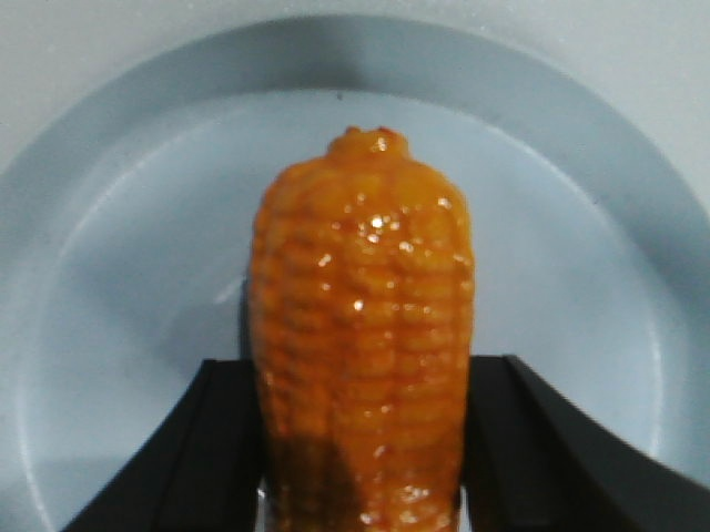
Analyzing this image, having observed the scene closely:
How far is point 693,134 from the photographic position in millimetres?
135

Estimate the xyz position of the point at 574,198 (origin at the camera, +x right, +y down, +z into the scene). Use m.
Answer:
(0.054, -0.013, 0.134)

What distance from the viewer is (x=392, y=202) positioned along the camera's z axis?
8.8 cm

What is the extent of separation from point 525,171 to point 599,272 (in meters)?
0.032

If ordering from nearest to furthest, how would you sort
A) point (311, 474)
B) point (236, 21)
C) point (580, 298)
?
point (311, 474), point (236, 21), point (580, 298)

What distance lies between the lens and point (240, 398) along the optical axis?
97 millimetres

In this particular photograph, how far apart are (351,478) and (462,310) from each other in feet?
0.110

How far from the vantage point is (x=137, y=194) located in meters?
0.124

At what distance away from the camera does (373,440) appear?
0.294 ft

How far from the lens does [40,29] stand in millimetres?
121

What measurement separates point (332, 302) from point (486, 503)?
0.040 meters

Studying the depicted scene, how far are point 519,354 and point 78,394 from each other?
106 millimetres

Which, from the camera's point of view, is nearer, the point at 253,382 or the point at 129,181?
the point at 253,382

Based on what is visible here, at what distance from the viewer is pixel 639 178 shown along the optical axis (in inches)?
5.15

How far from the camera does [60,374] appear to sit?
12.8 cm

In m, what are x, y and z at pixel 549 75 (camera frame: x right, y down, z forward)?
(0.045, -0.040, 0.125)

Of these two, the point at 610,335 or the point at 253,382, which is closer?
the point at 253,382

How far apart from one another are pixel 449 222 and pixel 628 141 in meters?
0.061

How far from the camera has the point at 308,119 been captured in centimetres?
12.8

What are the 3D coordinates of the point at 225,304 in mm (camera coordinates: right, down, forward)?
(-30, 12, 129)

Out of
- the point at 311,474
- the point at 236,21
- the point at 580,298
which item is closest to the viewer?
the point at 311,474

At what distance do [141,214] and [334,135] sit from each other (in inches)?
1.87
